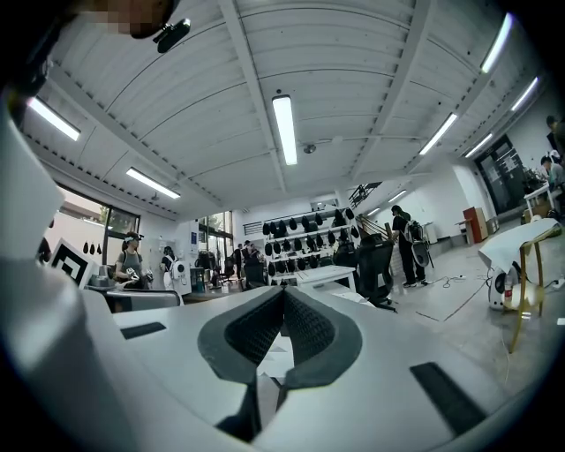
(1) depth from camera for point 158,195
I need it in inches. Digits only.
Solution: 106.3
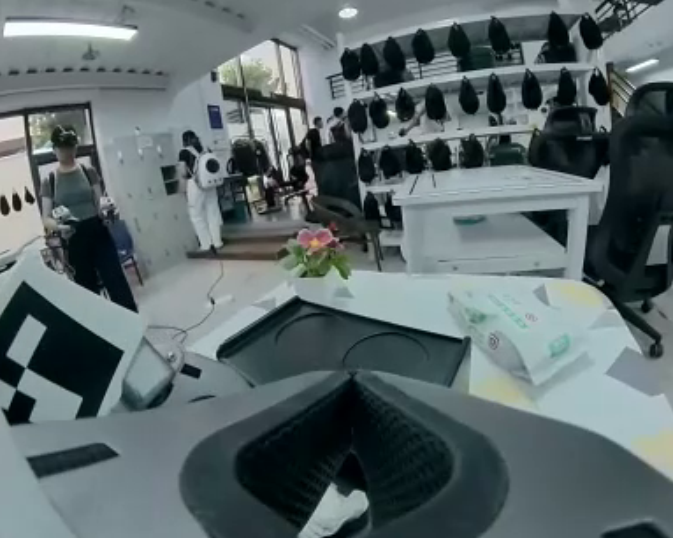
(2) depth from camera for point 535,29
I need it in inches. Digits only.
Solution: 47.7
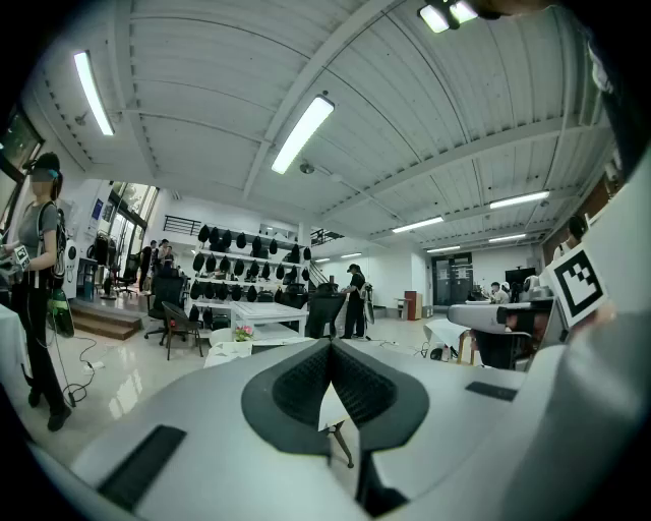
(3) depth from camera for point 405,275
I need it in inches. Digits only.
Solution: 185.3
